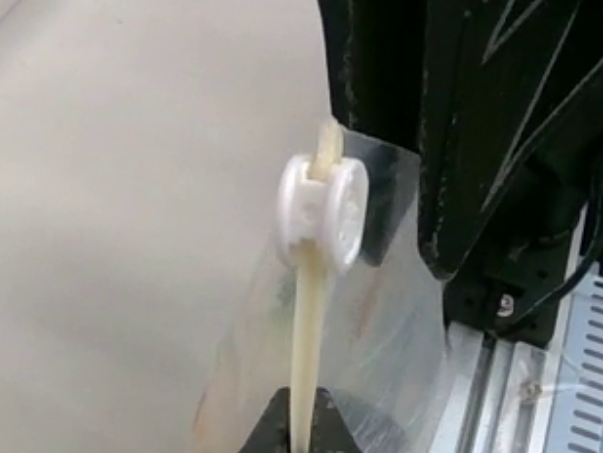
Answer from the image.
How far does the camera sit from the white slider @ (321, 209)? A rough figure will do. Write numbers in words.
Four inches
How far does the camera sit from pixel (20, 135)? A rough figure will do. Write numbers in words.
Twenty inches
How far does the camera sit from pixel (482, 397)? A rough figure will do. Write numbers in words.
Seventeen inches
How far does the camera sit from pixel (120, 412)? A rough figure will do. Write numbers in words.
Sixteen inches
